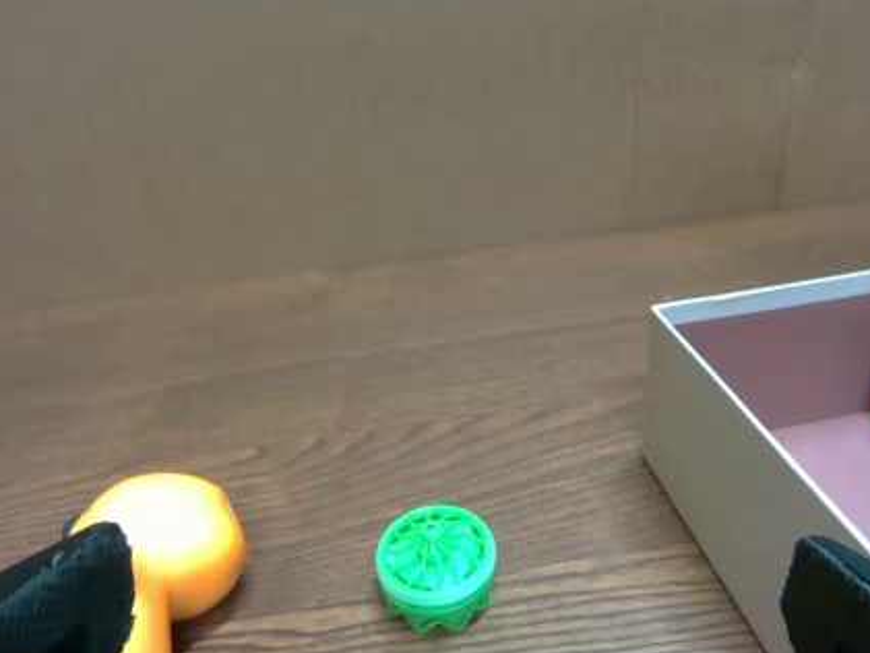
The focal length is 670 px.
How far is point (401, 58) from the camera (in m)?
0.523
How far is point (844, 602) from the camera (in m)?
0.082
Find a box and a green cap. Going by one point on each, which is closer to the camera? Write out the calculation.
Box: at (780, 470), depth ≈ 22.0 cm
Green cap: at (435, 546), depth ≈ 28.5 cm
Depths: 22.0 < 28.5
Answer: box
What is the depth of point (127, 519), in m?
0.264
